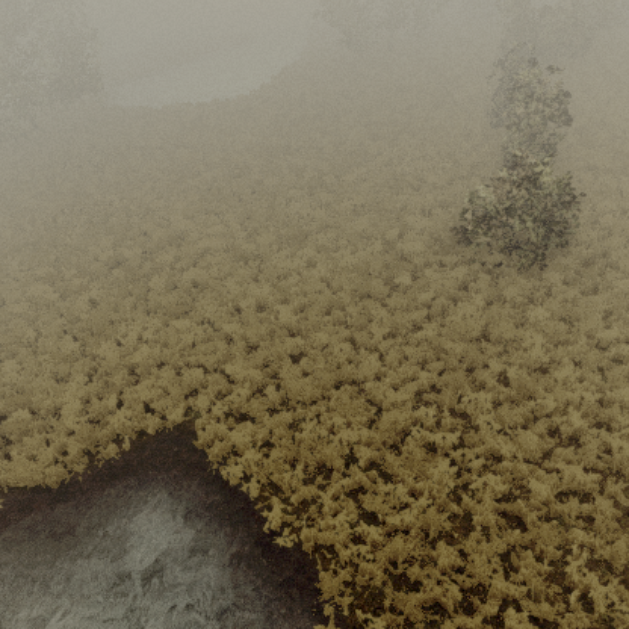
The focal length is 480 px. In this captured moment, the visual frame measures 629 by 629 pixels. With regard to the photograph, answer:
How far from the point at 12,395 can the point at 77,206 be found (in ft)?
47.6

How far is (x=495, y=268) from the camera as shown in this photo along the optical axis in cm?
1522

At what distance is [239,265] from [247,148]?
12494 millimetres

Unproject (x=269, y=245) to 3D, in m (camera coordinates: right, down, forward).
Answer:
(-1.73, -2.48, 18.35)

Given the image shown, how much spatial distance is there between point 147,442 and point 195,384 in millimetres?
1923

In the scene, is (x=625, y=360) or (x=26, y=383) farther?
(x=26, y=383)

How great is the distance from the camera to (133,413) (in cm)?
1136

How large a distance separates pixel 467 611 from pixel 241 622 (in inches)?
145

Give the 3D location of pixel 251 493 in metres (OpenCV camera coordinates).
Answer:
(-1.25, 3.55, 9.15)

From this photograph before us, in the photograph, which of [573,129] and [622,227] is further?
[573,129]

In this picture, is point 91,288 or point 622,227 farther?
point 91,288

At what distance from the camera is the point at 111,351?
42.8 feet

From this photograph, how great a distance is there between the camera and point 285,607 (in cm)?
766

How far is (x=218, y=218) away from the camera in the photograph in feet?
70.5

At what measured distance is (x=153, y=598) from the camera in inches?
315

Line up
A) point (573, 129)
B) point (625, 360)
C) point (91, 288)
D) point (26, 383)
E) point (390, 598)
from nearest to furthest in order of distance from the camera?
1. point (390, 598)
2. point (625, 360)
3. point (26, 383)
4. point (91, 288)
5. point (573, 129)

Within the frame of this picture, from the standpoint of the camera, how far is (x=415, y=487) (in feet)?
29.8

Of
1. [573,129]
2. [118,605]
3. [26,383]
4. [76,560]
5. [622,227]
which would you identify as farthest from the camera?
[573,129]

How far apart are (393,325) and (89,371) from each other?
8560 mm

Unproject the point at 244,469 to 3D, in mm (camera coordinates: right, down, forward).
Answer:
(-1487, 3256, 9724)
